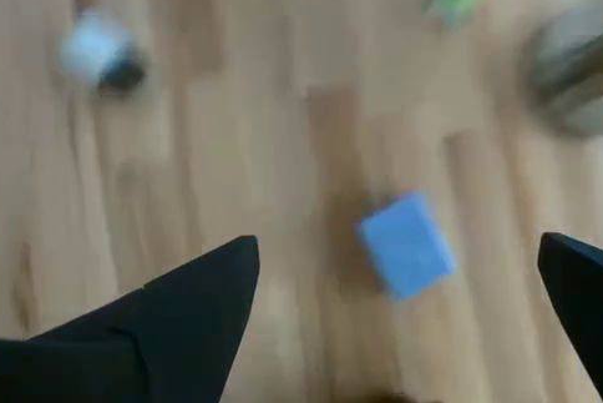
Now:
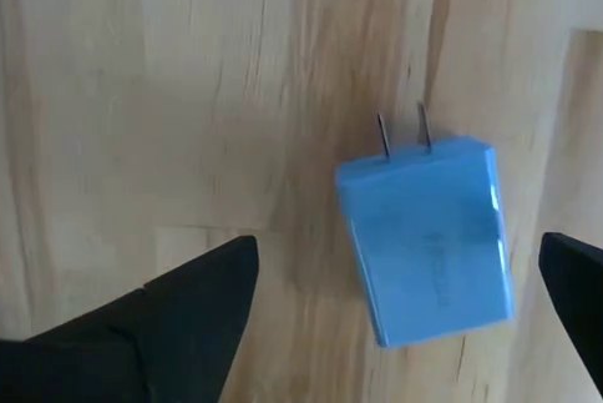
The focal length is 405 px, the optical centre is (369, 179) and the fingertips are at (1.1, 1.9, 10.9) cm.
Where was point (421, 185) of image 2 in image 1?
[395, 219]
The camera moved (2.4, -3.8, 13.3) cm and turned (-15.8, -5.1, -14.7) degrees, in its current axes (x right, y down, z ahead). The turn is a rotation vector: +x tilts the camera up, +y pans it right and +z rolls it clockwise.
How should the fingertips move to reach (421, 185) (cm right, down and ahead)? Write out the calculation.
Same point in image 1: (395, 219)
Lens distortion: small
Without the rotation = (395, 219) rotated by (15.8, 5.1, 14.7) degrees = (435, 118)
Disparity in y = 118 − 185 = -67 px
Pixels from centre = 118 − 179 = -61 px
Depth = (focal length × move down − pixels from centre × move ahead) ÷ disparity = (405 × (-3.8) − (-61) × 13.3) ÷ (-67) = (-1539 − (-811.3)) ÷ (-67) = -727.7 ÷ (-67) = 10.9 cm
Right of the camera = (x − centre x) × depth ÷ focal length = (421 − 369) × 10.9 ÷ 405 = 1.4 cm
Down from the camera = (y − centre y) × depth ÷ focal length = (185 − 179) × 10.9 ÷ 405 = 0.2 cm
From the fingertips = (right, down, depth) − fingertips = (1.4, 0.2, 10.9) − (1.1, 1.9, 10.9) = (0.3, -1.7, 0.0) cm
Between the fingers? maybe
